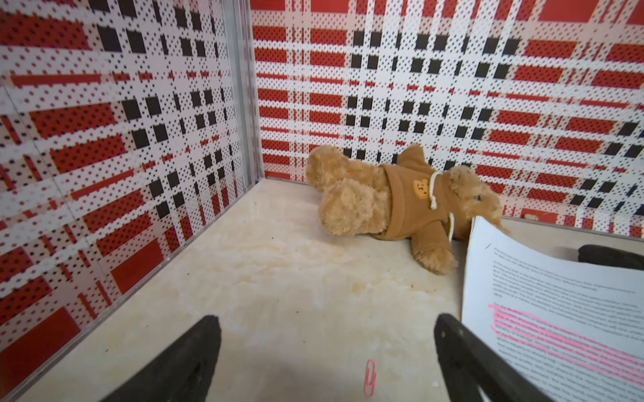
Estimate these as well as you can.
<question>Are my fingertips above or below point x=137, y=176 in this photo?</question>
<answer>Below</answer>
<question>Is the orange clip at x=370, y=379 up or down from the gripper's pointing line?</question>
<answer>Down</answer>
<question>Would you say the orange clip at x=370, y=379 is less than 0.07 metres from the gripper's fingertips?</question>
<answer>No</answer>
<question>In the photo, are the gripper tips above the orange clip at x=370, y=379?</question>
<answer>Yes</answer>
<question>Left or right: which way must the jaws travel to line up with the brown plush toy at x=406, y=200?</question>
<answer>Right</answer>
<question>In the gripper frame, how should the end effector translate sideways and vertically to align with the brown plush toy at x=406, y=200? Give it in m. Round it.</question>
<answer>Right 0.11 metres; down 0.06 metres</answer>
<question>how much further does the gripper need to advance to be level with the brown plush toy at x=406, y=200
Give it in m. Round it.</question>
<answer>0.23 metres</answer>
